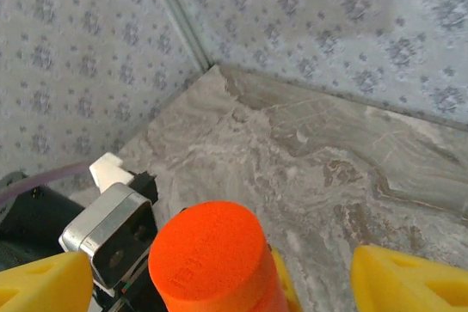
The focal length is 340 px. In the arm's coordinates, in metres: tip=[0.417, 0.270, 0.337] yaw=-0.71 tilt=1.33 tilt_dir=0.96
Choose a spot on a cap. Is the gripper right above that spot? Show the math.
Cap: pixel (206, 253)
Spot straight below the gripper: (256, 310)
Error right in the image ≈ -0.016 m
Error up in the image ≈ 0.022 m
Image right, in the arm's axes = (cos(yaw), sin(yaw)) = (cos(-0.71), sin(-0.71)) = (0.758, -0.652)
Image up, in the arm's axes = (-sin(yaw), cos(yaw)) = (0.652, 0.758)
Move = error right × image right + error up × image up = -0.016 × (0.758, -0.652) + 0.022 × (0.652, 0.758) = (0.002, 0.027) m
Goal = tip + move = (0.417, 0.270) + (0.002, 0.027) = (0.419, 0.297) m
Distance to move = √(0.002² + 0.027²) = 0.027 m
Lined up (within 0.02 m)? 0.027 ≥ 0.02, so no
